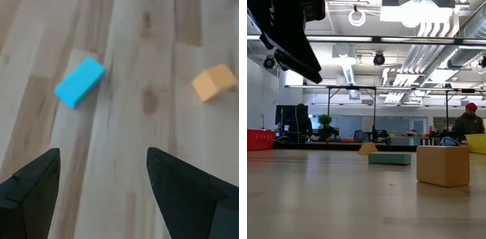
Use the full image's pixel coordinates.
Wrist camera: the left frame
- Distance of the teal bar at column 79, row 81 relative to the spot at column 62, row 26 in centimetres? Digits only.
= 9.6
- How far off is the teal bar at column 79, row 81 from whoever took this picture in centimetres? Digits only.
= 24.5
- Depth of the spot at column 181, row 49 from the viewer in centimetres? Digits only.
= 30.9
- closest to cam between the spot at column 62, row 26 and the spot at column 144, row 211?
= spot at column 144, row 211
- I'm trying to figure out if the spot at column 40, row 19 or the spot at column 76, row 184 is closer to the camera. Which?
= spot at column 76, row 184
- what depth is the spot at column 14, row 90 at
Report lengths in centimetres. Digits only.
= 24.0
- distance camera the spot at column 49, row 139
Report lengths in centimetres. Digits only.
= 22.9
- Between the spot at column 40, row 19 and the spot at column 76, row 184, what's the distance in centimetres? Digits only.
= 22.3
